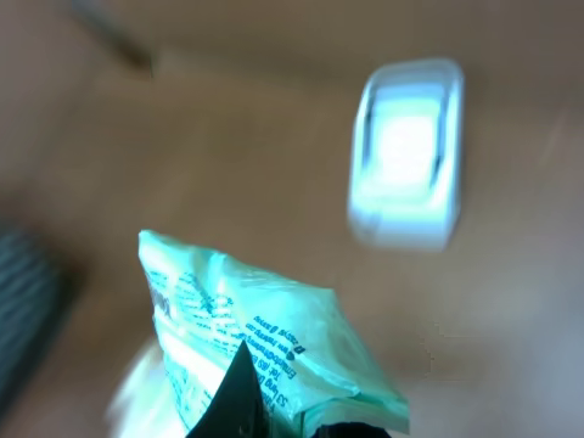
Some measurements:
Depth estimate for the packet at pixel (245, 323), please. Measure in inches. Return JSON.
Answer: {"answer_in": 4}
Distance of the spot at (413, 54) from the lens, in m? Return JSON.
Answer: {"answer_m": 0.39}
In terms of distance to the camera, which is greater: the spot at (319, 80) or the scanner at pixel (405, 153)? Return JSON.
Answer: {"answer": "spot at (319, 80)"}
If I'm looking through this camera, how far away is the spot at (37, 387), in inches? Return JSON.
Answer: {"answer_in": 21}
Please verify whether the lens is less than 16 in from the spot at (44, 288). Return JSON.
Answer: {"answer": false}
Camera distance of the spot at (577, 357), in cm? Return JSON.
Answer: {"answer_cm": 30}
